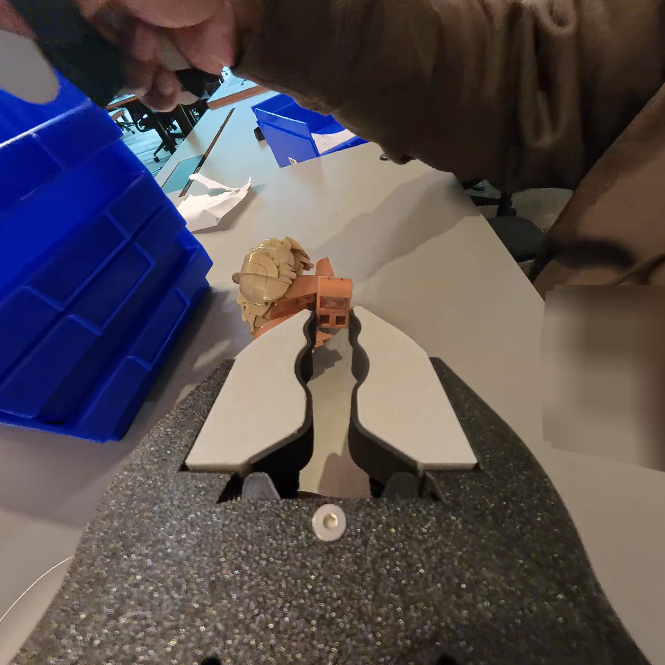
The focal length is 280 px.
the surface at [623, 244] z distance from camera ... 199 mm
distance the surface at [168, 153] to the surface at [507, 354] ... 5118 mm
depth to the surface at [168, 153] ... 3924 mm
camera-to-surface at [647, 206] distance ... 188 mm
the surface at [376, 231] distance to camera ... 327 mm
viewer distance to the surface at [482, 432] ... 70 mm
